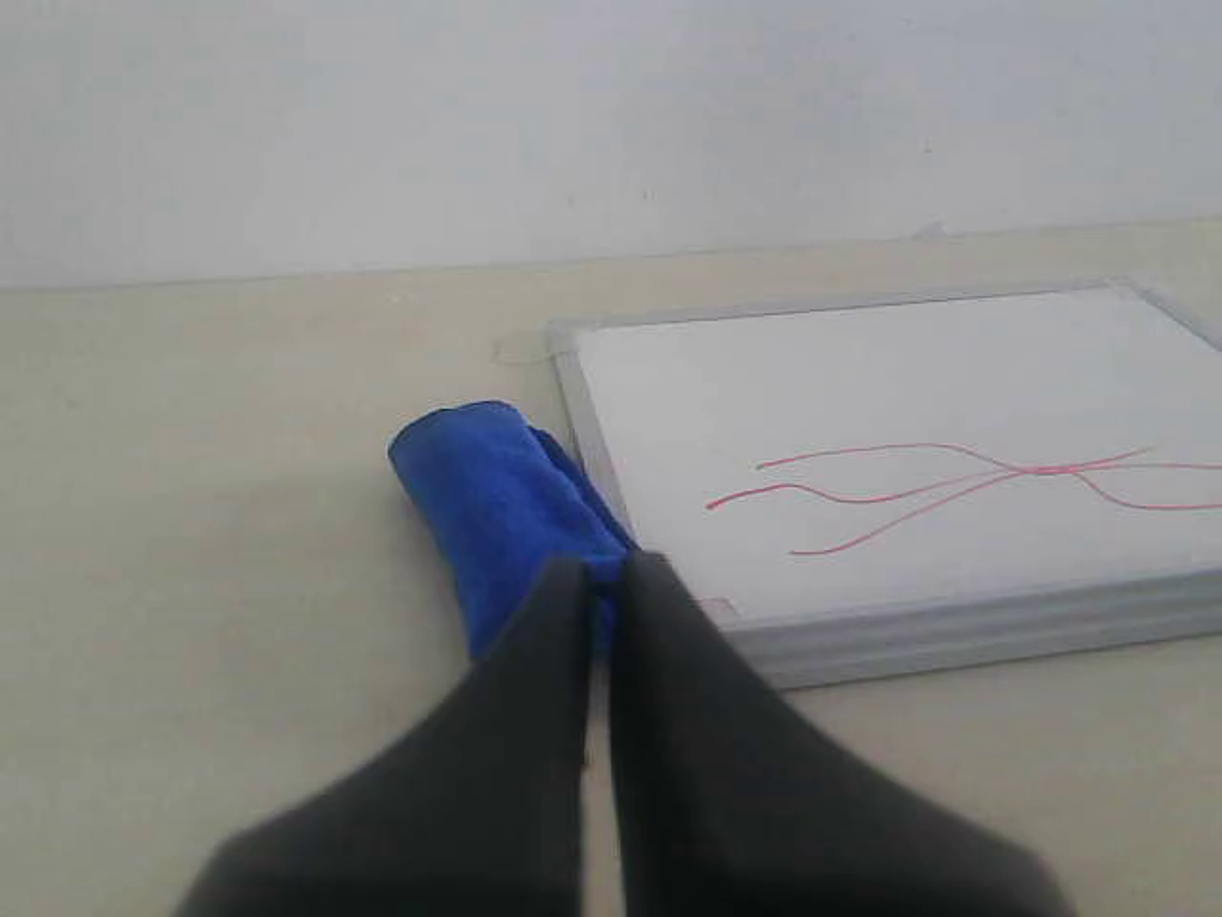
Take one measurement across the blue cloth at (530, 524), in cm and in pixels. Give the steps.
Real span ≈ 7.6 cm
Endpoints: (444, 560), (600, 496)
Span in the image = sqrt((600 - 444)^2 + (560 - 496)^2) = 169 px
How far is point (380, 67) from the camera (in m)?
0.600
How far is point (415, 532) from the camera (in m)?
0.431
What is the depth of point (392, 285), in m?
0.663
